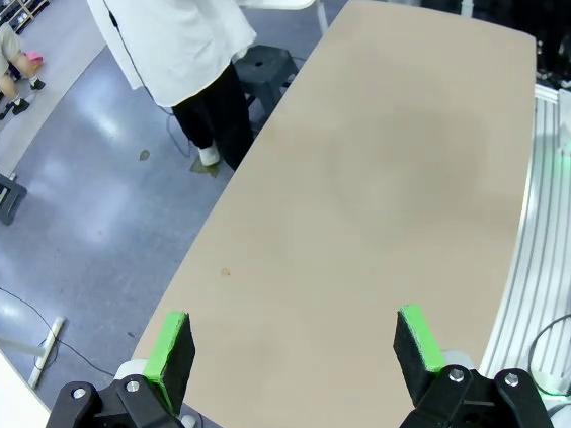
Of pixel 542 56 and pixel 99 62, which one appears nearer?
pixel 542 56

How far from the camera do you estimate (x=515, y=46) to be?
2.636ft

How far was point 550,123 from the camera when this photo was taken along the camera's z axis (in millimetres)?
825

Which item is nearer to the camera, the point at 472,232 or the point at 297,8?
the point at 472,232

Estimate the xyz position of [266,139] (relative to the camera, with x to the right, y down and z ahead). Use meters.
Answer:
(-0.044, -0.173, 0.838)

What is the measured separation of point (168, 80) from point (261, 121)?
1.017 meters

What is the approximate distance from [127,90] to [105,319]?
1816 millimetres

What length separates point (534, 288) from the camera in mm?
664

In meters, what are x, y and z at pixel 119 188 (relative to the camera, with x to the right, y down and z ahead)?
(-1.042, -0.161, 2.154)

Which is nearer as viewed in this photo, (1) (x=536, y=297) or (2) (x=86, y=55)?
(1) (x=536, y=297)

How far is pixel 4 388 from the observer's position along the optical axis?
0.707 m

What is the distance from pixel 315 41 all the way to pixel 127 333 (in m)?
2.166

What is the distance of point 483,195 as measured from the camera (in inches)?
25.49

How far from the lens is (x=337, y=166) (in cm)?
75.6

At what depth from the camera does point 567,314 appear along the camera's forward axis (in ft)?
2.016

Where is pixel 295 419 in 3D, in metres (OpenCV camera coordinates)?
(0.015, 0.342, 0.547)

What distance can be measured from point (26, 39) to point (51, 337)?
17.291ft

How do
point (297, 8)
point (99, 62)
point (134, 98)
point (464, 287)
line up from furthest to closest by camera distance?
point (99, 62) > point (134, 98) > point (297, 8) > point (464, 287)

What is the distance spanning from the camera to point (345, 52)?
0.920 meters

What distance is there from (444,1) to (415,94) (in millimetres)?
2184

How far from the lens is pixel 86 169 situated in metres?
2.345

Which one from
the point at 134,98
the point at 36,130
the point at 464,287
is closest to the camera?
the point at 464,287

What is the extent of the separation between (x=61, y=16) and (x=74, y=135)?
135.03 inches
